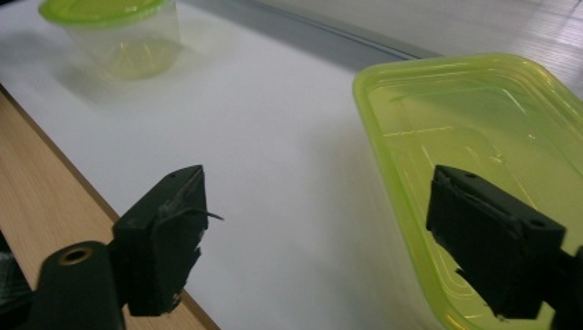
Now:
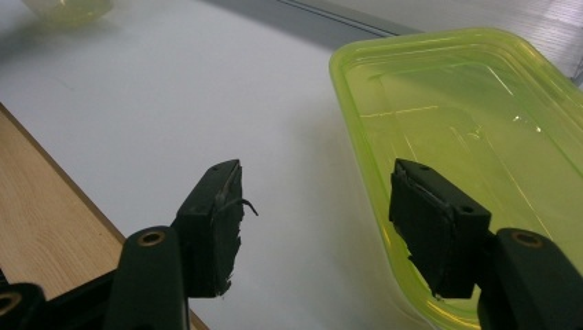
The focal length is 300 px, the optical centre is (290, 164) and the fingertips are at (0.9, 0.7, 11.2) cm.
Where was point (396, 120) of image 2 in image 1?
[416, 139]
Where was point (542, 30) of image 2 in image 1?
[556, 55]
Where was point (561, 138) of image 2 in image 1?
[578, 161]
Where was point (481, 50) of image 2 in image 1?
[499, 74]
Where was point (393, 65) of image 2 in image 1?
[414, 87]
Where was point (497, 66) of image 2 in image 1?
[514, 90]
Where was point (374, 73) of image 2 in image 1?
[396, 95]
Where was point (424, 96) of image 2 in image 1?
[441, 117]
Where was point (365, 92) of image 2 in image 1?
[387, 113]
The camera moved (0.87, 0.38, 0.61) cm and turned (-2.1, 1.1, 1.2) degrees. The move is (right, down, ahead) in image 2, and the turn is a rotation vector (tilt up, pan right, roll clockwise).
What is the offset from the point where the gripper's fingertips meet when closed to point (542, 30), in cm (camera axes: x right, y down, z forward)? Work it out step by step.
Same point in image 1: (556, 55)
Lens distortion: small
With the camera's turn undone = (556, 55) rotated by (2.1, -1.1, -1.2) degrees = (547, 39)
Disparity in y = 39 - 30 = 9 px, too small to triangulate
Depth by eye ≈ 22.8 cm
Right of the camera ≈ 19.3 cm
Down from the camera ≈ -10.3 cm
Offset = (right, down, depth) - fingertips = (19.3, -10.3, 22.8) - (0.9, 0.7, 11.2) = (18.4, -11.0, 11.6) cm
Would closing now pinch that exact spot? no
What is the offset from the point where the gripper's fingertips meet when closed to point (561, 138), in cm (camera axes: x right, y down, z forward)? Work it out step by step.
Same point in image 1: (578, 161)
Lens distortion: small
With the camera's turn undone = (578, 161) rotated by (2.1, -1.1, -1.2) degrees = (567, 144)
Disparity in x = 567 - 561 = 6 px, too small to triangulate
Depth by eye ≈ 17.5 cm
Right of the camera ≈ 16.0 cm
Down from the camera ≈ -1.6 cm
Offset = (right, down, depth) - fingertips = (16.0, -1.6, 17.5) - (0.9, 0.7, 11.2) = (15.1, -2.3, 6.3) cm
Would closing now pinch that exact spot? no
